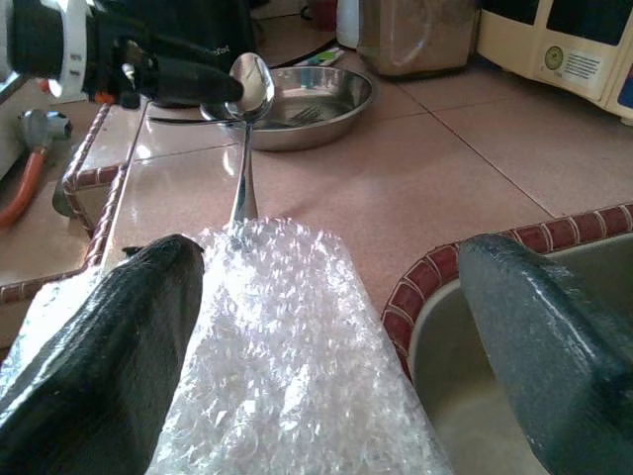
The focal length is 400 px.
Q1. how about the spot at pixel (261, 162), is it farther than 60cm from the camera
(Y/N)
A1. N

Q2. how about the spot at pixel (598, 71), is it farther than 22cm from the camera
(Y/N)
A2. Y

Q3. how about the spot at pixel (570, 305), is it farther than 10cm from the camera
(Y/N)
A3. N

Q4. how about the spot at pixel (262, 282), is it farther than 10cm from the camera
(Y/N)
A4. Y

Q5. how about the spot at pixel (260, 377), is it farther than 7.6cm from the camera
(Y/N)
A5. Y

